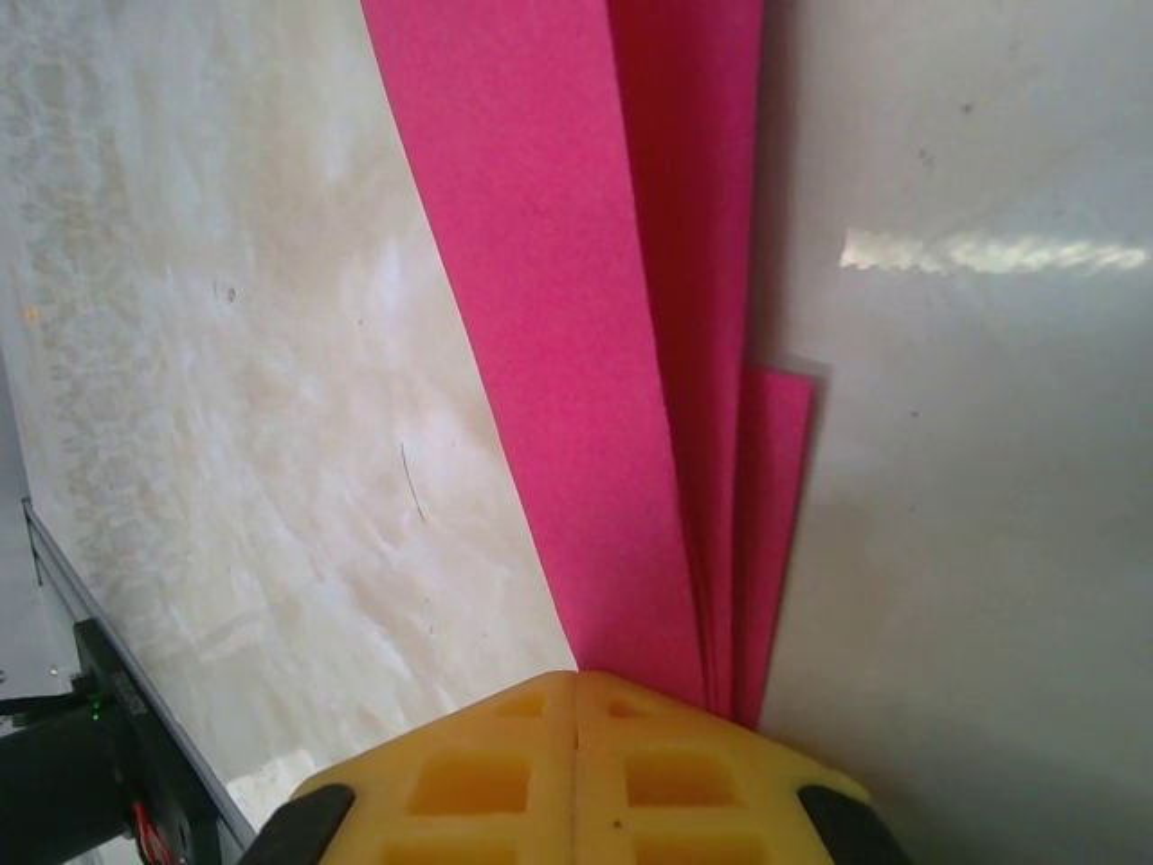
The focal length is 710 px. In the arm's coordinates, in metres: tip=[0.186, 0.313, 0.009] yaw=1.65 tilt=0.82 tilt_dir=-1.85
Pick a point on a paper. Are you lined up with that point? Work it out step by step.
Paper: at (577, 325)
Spot straight below the gripper: (585, 705)
Gap right in the image ≈ 0.006 m
Gap up in the image ≈ 0.050 m
Image right, in the arm's axes = (cos(yaw), sin(yaw)) = (cos(1.65), sin(1.65)) = (-0.079, 0.997)
Image up, in the arm's axes = (-sin(yaw), cos(yaw)) = (-0.997, -0.079)
Move = gap right × image right + gap up × image up = 0.006 × (-0.079, 0.997) + 0.050 × (-0.997, -0.079) = (-0.050, 0.002) m
Goal = tip + move = (0.186, 0.313) + (-0.050, 0.002) = (0.136, 0.315) m
Distance to move = √((-0.050)² + 0.002²) = 0.050 m
Lined up (within 0.02 m)? 0.050 ≥ 0.02, so no
